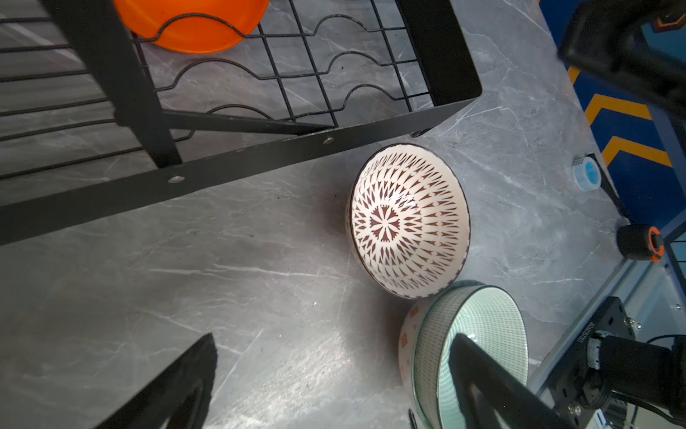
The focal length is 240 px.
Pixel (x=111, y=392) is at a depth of 15.0 centimetres.
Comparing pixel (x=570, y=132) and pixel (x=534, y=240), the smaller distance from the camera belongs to pixel (x=534, y=240).
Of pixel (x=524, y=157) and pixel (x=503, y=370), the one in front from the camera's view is pixel (x=503, y=370).
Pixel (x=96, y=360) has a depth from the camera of 14.9 centimetres.
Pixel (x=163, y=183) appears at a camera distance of 13.7 centimetres.
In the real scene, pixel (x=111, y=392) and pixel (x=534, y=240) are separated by 45.7 centimetres, point to point.
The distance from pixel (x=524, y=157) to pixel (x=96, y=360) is 49.8 centimetres.
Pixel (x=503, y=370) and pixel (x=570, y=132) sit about 50.8 centimetres from each other.
